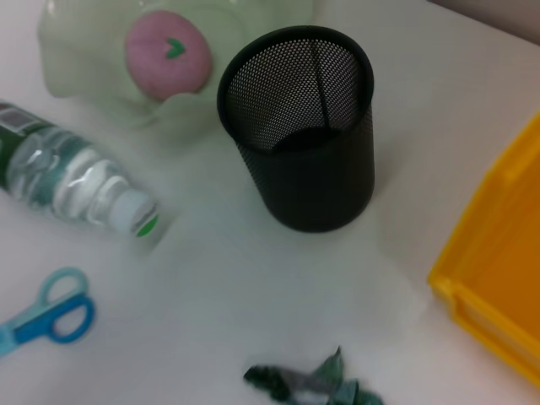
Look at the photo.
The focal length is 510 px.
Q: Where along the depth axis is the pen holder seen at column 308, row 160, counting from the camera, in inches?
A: 10.3 inches
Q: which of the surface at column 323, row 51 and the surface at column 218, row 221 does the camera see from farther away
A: The surface at column 218, row 221
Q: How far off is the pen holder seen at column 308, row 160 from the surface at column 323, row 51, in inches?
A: 2.8 inches
